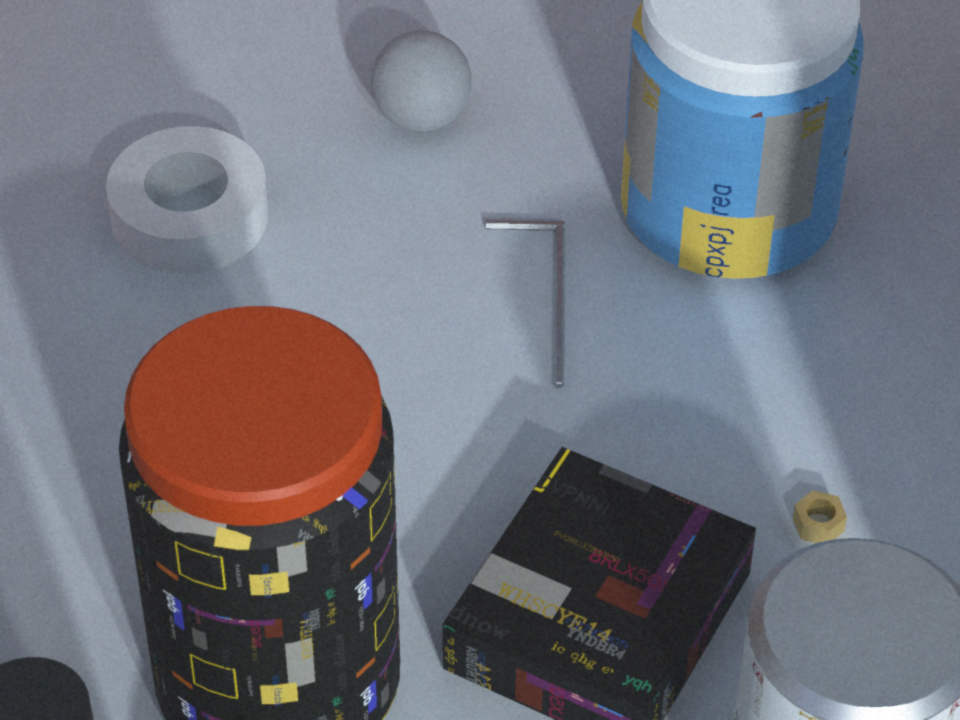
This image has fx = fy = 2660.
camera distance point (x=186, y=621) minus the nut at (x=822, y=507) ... -12.8 centimetres
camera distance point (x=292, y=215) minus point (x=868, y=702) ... 29.1 centimetres
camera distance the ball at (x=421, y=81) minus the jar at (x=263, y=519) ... 26.9 centimetres
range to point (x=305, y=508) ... 76.3 centimetres
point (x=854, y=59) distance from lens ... 95.3 centimetres
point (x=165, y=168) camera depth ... 102.6 centimetres
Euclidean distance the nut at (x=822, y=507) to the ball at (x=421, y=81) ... 23.5 centimetres
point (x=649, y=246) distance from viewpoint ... 100.8 centimetres
